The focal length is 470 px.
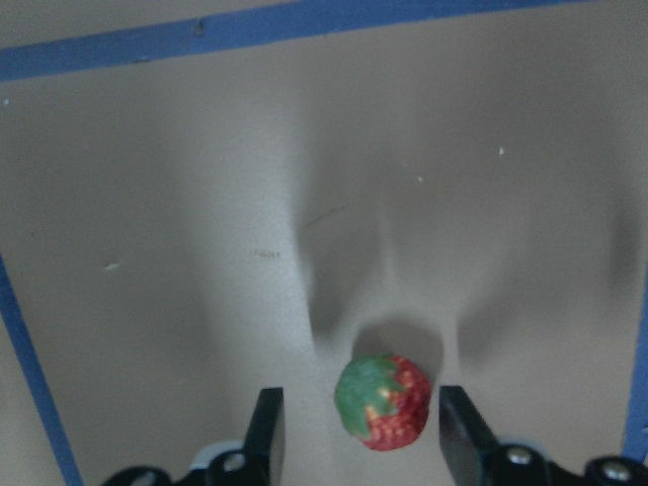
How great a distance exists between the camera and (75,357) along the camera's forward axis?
7.52 inches

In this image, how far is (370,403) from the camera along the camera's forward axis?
14.8cm

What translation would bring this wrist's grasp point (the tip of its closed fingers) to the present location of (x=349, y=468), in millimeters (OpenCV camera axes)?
(-2, 33, 31)

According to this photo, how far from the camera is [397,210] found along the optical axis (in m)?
0.15

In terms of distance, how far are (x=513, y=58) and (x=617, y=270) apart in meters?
0.07

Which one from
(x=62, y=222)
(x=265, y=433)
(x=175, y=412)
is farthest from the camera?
(x=175, y=412)

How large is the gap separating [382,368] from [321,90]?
0.294 ft

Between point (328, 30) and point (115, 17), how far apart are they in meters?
0.07

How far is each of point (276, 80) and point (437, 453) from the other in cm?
14.9

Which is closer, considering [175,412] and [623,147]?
[623,147]

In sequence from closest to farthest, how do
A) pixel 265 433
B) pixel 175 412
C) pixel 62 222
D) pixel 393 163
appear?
pixel 265 433
pixel 393 163
pixel 62 222
pixel 175 412

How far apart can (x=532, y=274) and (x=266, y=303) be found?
9.1cm

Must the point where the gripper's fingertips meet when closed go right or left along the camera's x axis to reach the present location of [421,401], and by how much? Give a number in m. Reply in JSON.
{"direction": "right", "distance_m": 0.018}

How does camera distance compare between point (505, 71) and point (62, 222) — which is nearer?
point (505, 71)

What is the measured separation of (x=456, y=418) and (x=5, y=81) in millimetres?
180

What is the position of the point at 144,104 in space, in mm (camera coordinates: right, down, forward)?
(-59, -45, 152)

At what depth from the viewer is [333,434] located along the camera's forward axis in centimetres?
18.6

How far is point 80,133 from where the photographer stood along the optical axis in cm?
15.8

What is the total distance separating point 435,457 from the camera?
0.601 feet

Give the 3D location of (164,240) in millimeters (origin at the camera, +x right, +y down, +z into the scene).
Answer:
(-57, -2, 167)

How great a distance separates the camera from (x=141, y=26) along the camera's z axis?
14.4 centimetres

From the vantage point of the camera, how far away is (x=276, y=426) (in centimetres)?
13.6

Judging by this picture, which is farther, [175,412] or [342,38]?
[175,412]

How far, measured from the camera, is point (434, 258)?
6.13 inches

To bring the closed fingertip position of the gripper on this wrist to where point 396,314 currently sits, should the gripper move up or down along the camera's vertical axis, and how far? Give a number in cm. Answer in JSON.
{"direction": "up", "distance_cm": 3.3}

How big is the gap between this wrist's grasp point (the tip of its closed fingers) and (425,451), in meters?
0.04

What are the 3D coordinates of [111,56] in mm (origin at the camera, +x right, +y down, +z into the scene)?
(-67, -60, 148)
